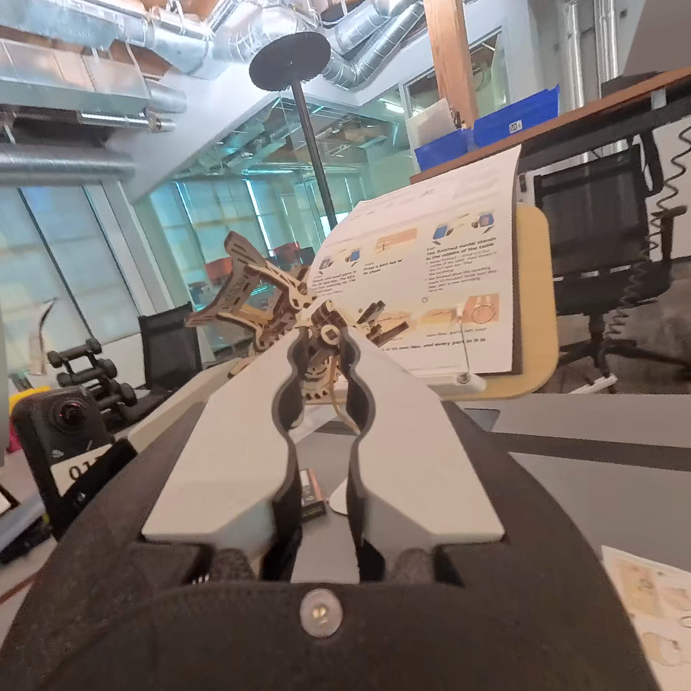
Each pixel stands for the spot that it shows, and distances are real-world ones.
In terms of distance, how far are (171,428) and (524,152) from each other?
68.46 inches

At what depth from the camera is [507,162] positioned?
522 millimetres

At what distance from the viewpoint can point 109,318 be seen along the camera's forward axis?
482.8 cm

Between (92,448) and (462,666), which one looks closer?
(462,666)

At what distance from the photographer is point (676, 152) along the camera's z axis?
3.227 m

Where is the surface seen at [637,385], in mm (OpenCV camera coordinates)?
(1411, 205, 1822)

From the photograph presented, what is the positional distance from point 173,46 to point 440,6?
1991 mm

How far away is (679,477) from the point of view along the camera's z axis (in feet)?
1.294

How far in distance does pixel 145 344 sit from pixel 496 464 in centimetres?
206.6

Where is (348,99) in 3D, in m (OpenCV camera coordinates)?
(0.001, -2.545, 3.896)

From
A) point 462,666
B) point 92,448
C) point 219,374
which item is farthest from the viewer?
point 92,448

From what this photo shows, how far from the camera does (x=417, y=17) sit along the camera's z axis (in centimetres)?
317.1

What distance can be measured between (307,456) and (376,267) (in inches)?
14.10

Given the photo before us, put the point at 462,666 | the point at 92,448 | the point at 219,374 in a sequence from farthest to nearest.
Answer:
the point at 92,448, the point at 219,374, the point at 462,666

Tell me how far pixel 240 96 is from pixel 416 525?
4100 mm

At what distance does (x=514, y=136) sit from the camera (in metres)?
1.393

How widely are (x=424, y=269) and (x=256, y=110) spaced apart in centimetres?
368.6

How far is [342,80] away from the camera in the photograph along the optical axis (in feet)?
11.181

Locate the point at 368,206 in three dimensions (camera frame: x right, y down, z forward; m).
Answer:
(0.037, -0.245, 0.658)

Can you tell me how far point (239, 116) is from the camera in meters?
3.417

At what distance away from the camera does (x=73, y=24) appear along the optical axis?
232.0 centimetres

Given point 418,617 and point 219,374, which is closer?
point 418,617
